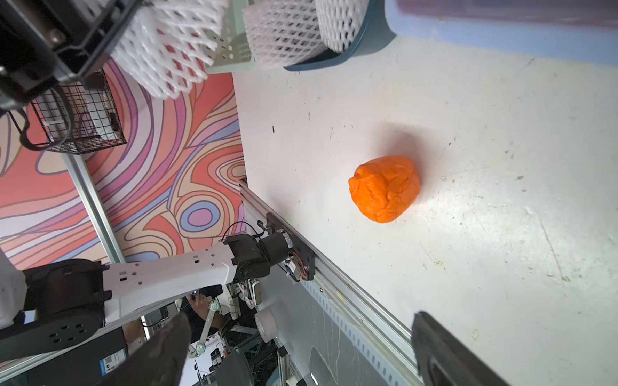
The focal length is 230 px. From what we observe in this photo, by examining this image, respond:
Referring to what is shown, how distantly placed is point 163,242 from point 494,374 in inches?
31.66

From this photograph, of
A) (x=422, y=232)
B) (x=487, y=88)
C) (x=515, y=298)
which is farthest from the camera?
(x=422, y=232)

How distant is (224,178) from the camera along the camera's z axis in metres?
0.74

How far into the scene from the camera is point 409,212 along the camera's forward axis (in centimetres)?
27.0

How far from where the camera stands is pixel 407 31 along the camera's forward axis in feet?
0.48

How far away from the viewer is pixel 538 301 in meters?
0.19

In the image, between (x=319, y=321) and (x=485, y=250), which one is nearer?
(x=485, y=250)

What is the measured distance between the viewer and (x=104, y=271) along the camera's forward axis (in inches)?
13.50

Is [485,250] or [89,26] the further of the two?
[485,250]

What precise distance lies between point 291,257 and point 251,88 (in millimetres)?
367

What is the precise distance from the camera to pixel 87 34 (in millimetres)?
139

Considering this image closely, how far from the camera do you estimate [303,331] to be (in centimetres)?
63.9

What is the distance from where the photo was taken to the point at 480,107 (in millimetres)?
192

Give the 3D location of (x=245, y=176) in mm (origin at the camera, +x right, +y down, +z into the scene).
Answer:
(-217, -52, 782)

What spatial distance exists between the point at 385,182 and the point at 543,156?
0.359 feet

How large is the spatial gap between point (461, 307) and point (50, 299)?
0.49 metres

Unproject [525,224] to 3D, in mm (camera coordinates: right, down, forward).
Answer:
(170, 23, 187)

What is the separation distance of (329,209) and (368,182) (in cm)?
17.2

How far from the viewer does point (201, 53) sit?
0.504 feet

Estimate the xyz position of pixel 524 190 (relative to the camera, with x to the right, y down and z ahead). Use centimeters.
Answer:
(16.4, -0.2, 18.2)

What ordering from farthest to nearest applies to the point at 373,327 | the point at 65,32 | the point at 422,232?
the point at 373,327
the point at 422,232
the point at 65,32

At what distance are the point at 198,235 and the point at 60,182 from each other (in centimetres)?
34.8

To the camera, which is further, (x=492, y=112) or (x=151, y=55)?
(x=492, y=112)
